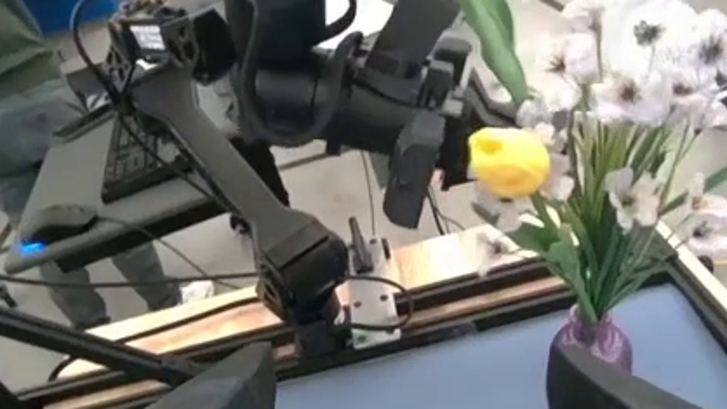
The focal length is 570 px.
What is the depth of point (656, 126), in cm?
27.3
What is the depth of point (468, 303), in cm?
61.8
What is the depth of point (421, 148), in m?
0.283
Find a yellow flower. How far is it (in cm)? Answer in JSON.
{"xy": [506, 148], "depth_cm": 26.9}
